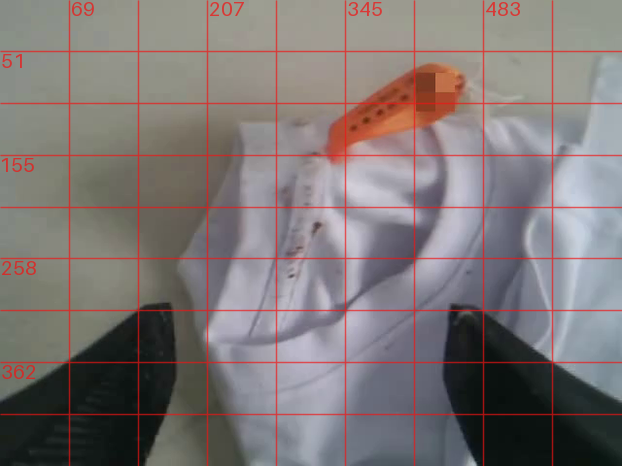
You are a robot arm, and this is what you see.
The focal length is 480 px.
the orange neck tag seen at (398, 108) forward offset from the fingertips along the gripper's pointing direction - 5.2 cm
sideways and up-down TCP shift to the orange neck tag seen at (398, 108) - Right 2.7 cm / up 4.9 cm
